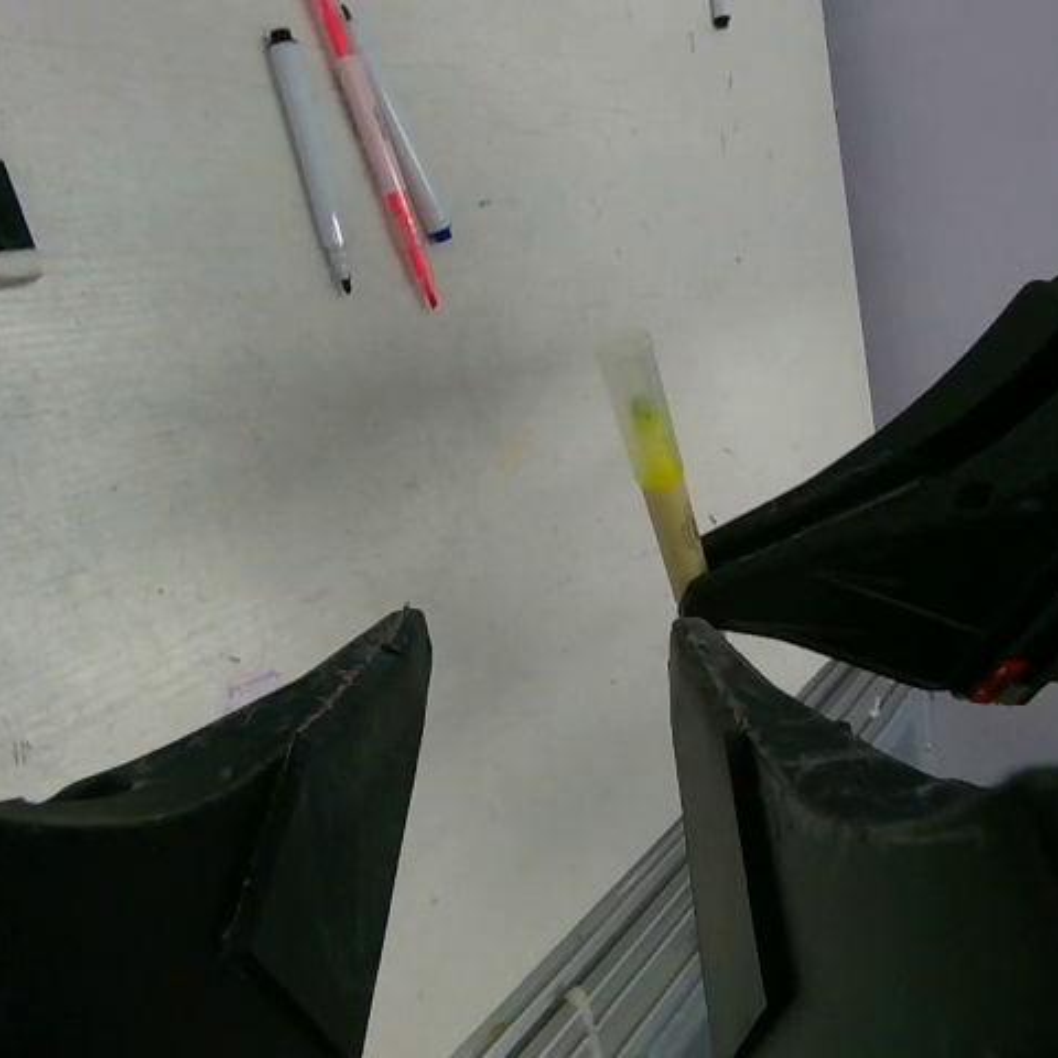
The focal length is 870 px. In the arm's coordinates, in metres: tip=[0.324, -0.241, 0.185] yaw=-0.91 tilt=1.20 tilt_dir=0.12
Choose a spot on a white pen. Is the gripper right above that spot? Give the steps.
White pen: at (287, 56)
Spot straight below the gripper: (102, 609)
Error right in the image: about 0.048 m
Error up in the image: about 0.186 m
Image right, in the arm's axes = (cos(yaw), sin(yaw)) = (cos(-0.91), sin(-0.91)) = (0.614, -0.790)
Image up, in the arm's axes = (-sin(yaw), cos(yaw)) = (0.790, 0.614)
Move = error right * image right + error up * image up = 0.048 * (0.614, -0.790) + 0.186 * (0.790, 0.614) = (0.176, 0.076) m
Target = tip + move = (0.324, -0.241) + (0.176, 0.076) = (0.500, -0.165) m
Distance to move = sqrt(0.176^2 + 0.076^2) = 0.192 m
Lined up (within 0.02 m)? 0.192 >= 0.02, so no
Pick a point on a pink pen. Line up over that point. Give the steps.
Pink pen: at (351, 67)
Spot straight below the gripper: (102, 609)
Error right in the image: about 0.074 m
Error up in the image: about 0.192 m
Image right, in the arm's axes = (cos(yaw), sin(yaw)) = (cos(-0.91), sin(-0.91)) = (0.614, -0.790)
Image up, in the arm's axes = (-sin(yaw), cos(yaw)) = (0.790, 0.614)
Move = error right * image right + error up * image up = 0.074 * (0.614, -0.790) + 0.192 * (0.790, 0.614) = (0.197, 0.059) m
Target = tip + move = (0.324, -0.241) + (0.197, 0.059) = (0.521, -0.182) m
Distance to move = sqrt(0.197^2 + 0.059^2) = 0.206 m
Already lined up (within 0.02 m)? 0.206 >= 0.02, so no
